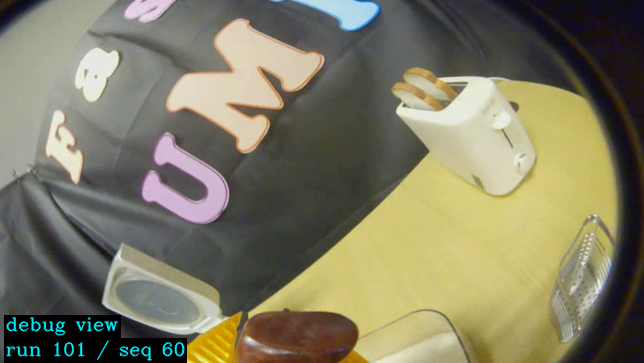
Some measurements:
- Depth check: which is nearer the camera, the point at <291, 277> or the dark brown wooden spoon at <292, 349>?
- The dark brown wooden spoon at <292, 349>
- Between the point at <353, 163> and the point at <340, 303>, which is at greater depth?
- The point at <353, 163>
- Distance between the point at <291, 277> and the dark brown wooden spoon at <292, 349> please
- 74.6 centimetres
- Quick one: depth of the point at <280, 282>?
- 71.4 centimetres
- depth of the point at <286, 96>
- 54.0 centimetres
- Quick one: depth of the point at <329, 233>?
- 68.7 centimetres
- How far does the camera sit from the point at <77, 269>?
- 40.0 centimetres
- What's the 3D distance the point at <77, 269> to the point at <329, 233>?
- 90.9 centimetres
